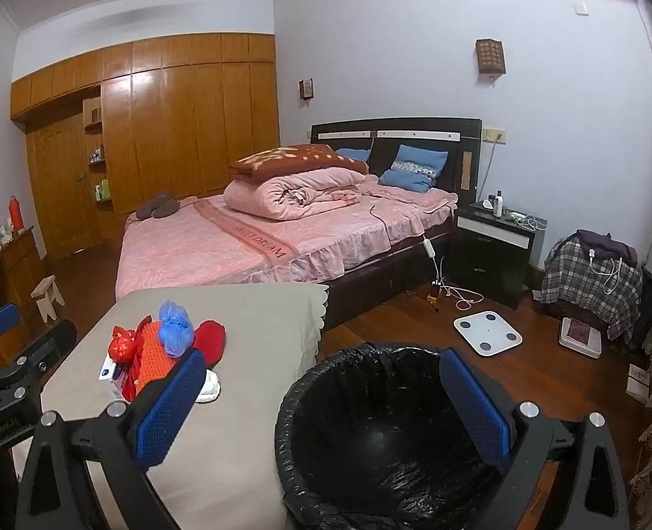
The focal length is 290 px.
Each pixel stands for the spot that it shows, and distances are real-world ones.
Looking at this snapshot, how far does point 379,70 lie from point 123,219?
10.282ft

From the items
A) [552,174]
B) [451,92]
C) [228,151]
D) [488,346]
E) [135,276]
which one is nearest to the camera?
[135,276]

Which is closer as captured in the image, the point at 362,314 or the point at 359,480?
the point at 359,480

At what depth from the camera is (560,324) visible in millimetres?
1132

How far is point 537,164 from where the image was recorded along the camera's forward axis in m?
1.272

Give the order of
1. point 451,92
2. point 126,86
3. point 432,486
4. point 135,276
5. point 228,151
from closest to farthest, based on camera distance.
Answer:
1. point 432,486
2. point 135,276
3. point 451,92
4. point 126,86
5. point 228,151

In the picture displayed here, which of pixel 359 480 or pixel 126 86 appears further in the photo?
pixel 126 86

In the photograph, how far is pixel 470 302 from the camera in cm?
144.1

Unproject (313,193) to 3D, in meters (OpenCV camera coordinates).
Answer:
(-0.063, -0.380, 1.470)

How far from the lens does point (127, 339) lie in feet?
1.273

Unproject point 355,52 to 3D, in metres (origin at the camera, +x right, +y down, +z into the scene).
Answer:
(0.279, -1.976, 2.086)

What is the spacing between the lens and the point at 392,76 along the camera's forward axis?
190.3 centimetres

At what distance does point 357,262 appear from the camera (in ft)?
4.323

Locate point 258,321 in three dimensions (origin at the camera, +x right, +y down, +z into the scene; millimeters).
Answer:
(-141, 118, 578)

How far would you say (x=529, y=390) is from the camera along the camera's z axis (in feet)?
2.727

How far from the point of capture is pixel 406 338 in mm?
1238

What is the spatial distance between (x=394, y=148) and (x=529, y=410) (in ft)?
7.489

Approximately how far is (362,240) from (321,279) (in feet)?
0.886

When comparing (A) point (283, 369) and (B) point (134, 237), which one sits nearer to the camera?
(A) point (283, 369)

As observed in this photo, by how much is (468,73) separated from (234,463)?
2.183 m

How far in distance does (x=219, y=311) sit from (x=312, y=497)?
0.471m

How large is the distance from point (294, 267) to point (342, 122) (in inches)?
77.78

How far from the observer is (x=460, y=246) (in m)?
1.529
